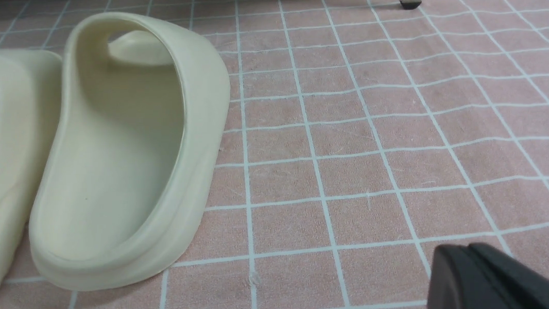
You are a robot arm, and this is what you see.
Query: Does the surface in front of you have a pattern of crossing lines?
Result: Yes, it does.
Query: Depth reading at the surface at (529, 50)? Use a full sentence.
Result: The distance between the camera and the surface at (529, 50) comes out to 430 millimeters.
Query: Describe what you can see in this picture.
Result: A cream, smooth-edged hollow object with an opening at one end sits on a pinkish-brown surface with a pale grid, beside another cream object at the left edge, with a dark gripper part in the bottom right corner.
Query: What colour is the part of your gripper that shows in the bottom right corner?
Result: Black or dark grey.
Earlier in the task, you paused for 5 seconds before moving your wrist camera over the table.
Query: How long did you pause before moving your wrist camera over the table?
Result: I paused for 5 seconds.
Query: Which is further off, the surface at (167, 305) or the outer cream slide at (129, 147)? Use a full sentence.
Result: Seen from the camera, of the surface at (167, 305) and the outer cream slide at (129, 147) the further one is the outer cream slide at (129, 147).
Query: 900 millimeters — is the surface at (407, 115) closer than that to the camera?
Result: Yes.
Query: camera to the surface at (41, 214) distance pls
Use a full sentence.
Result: The surface at (41, 214) appears at a camera distance of 260 millimeters.
